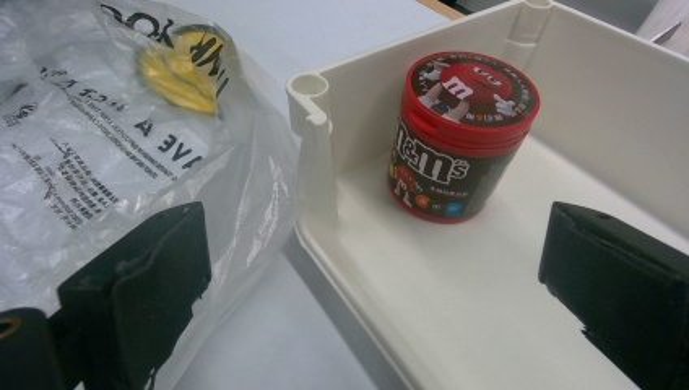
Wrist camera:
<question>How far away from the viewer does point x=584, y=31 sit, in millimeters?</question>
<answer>214 millimeters</answer>
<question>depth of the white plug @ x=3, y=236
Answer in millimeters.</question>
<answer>Not in frame</answer>
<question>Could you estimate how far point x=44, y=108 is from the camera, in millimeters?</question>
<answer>233 millimeters</answer>
